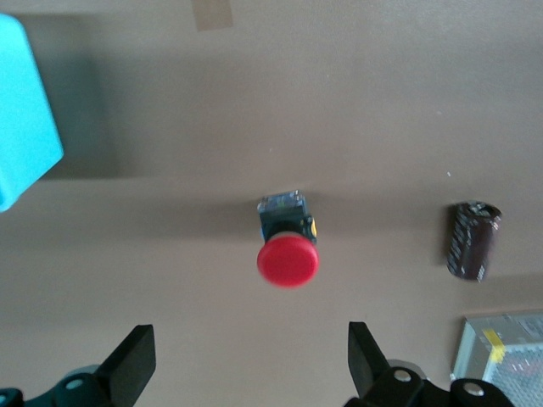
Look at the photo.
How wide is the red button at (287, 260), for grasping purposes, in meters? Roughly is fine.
0.04m

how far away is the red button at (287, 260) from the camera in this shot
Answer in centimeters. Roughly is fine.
20cm

